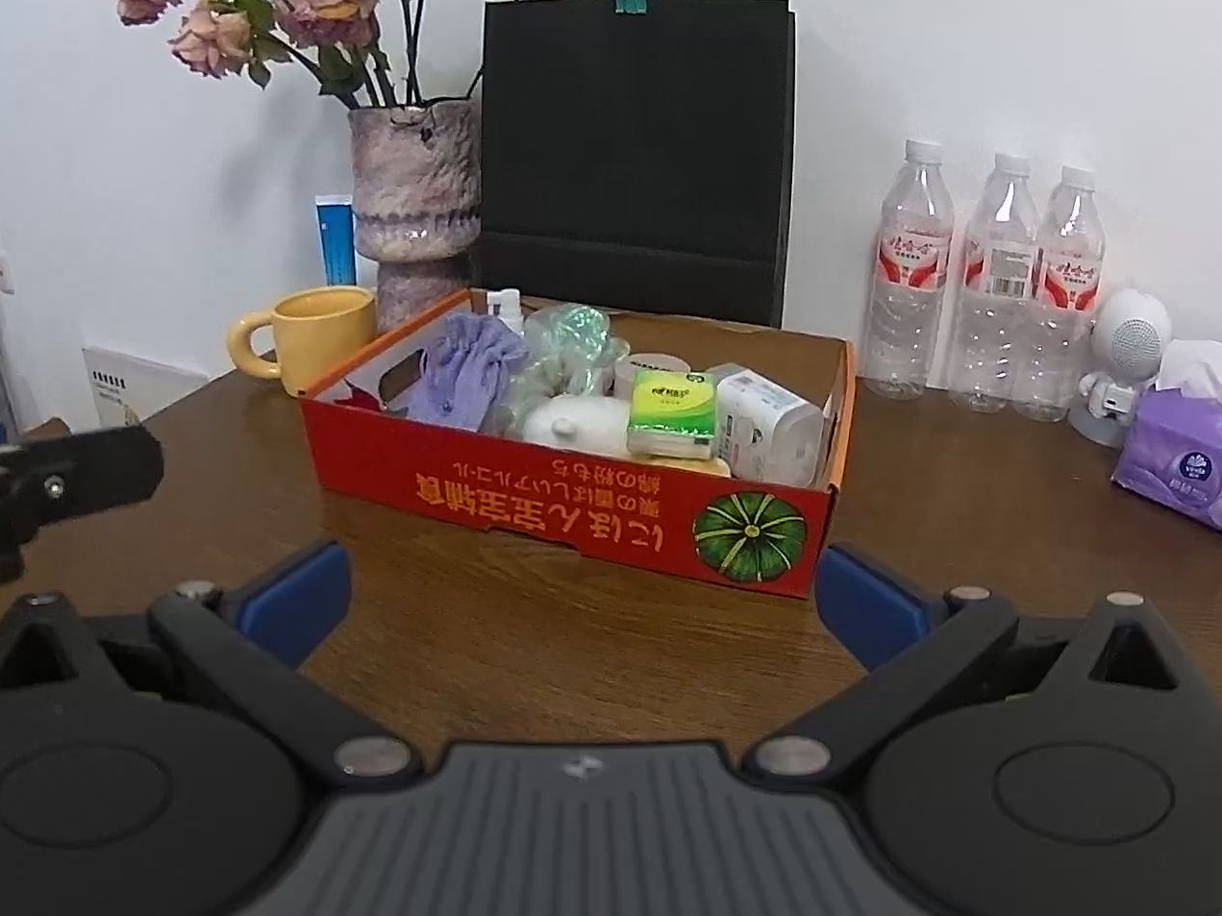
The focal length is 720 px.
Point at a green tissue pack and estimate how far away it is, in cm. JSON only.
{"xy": [668, 410], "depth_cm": 39.8}
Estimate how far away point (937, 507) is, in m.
0.44
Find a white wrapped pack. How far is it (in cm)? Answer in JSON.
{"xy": [764, 430], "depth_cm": 42.8}
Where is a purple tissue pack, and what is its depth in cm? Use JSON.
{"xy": [1197, 463], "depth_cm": 37.4}
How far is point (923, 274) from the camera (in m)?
0.54
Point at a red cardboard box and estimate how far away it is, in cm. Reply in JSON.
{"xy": [548, 502], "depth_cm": 39.0}
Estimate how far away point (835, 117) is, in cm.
56.9
